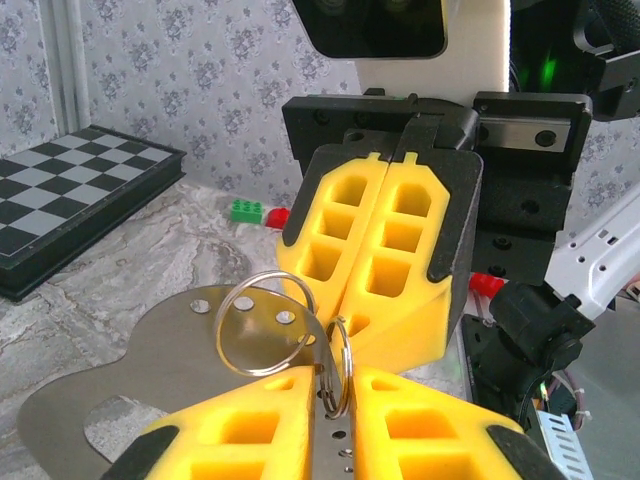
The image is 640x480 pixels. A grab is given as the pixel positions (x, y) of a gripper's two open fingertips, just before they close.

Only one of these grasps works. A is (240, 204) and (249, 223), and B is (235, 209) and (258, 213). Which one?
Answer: A

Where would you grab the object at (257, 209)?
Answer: [[228, 208], [265, 214]]

